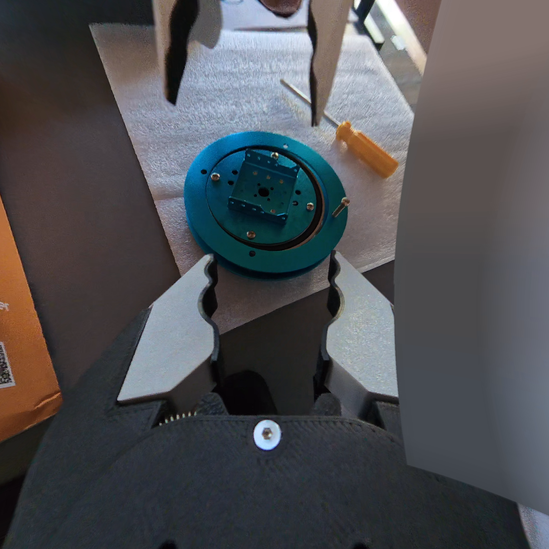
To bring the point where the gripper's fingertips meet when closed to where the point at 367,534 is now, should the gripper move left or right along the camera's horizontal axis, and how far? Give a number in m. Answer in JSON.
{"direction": "right", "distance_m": 0.016}

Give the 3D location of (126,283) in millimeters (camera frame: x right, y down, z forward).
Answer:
(-95, 6, 148)

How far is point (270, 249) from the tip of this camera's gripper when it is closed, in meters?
0.007

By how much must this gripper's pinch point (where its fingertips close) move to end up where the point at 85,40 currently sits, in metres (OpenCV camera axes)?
(-0.154, -0.177, 0.035)

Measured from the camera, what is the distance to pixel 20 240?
0.139m

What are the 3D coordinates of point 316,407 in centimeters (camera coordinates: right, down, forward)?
(1.1, 3.4, 5.9)

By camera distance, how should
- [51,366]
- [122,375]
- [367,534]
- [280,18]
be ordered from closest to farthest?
[367,534], [122,375], [51,366], [280,18]

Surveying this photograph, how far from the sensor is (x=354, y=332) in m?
0.079

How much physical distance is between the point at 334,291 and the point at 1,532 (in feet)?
0.580

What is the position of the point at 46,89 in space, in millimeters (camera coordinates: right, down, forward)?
(-167, -136, 169)

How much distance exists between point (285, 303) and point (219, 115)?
17.3 cm

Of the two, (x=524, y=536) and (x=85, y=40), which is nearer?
(x=524, y=536)

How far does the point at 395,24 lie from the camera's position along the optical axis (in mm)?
1719

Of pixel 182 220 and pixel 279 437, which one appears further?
pixel 182 220

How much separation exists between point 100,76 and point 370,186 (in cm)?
24.7

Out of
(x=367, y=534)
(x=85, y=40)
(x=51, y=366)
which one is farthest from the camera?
(x=85, y=40)

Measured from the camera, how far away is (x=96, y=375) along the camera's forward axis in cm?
6.7

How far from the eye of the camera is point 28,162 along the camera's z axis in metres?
0.152

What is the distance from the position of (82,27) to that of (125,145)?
11.8 centimetres

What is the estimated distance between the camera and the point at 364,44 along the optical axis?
11.51 inches

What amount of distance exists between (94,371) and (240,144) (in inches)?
6.74

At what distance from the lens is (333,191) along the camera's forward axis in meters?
0.181

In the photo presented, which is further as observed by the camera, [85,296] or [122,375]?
[85,296]

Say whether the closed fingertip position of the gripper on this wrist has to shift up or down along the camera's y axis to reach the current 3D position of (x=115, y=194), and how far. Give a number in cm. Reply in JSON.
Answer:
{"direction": "up", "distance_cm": 4.2}

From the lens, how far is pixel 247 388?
13.9 centimetres

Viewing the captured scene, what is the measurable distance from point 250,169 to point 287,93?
0.410 ft

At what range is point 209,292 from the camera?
10.3 centimetres
